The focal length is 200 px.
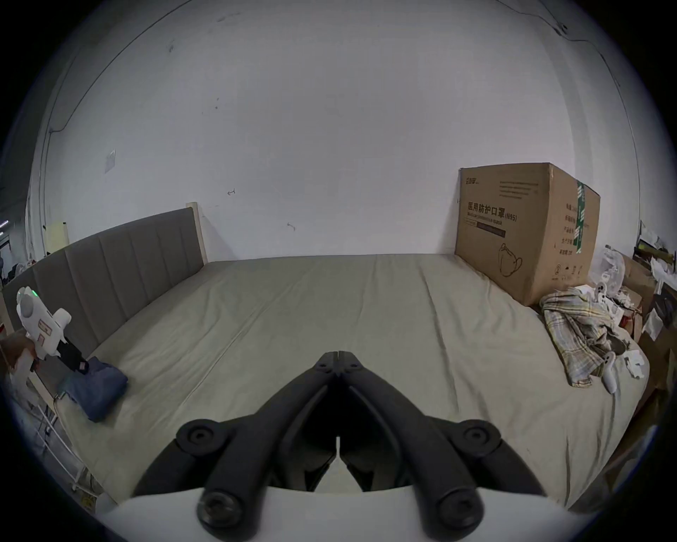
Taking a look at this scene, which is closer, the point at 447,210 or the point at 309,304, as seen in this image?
the point at 309,304

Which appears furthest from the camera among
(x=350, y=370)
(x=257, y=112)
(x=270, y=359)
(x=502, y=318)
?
(x=257, y=112)

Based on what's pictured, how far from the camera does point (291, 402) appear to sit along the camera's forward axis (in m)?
0.07

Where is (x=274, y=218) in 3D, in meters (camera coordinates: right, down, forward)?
(-0.337, -0.280, 1.002)

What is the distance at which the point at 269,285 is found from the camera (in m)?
0.73

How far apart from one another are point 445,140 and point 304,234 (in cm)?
92.1

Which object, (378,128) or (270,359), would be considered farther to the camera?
(378,128)

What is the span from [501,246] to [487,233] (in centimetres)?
11.7

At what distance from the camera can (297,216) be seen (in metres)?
1.00

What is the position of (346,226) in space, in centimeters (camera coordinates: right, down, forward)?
(4.4, -23.3, 101.1)

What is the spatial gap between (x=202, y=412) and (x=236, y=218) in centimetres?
99.0

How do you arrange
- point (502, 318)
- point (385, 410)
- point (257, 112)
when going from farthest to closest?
point (257, 112), point (502, 318), point (385, 410)

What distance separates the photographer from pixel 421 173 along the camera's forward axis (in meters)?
0.89

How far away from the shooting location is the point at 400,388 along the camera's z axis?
311 mm

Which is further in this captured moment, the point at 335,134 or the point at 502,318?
the point at 335,134

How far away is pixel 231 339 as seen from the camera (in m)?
0.44

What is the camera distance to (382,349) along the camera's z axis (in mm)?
411

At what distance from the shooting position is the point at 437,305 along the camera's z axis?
55.7cm

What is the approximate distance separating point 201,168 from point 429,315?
4.340 ft

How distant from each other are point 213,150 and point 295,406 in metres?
1.27

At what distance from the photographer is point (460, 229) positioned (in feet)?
3.19

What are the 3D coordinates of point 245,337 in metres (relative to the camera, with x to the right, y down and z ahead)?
(-0.231, 0.167, 0.451)

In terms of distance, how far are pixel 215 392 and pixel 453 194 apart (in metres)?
1.25
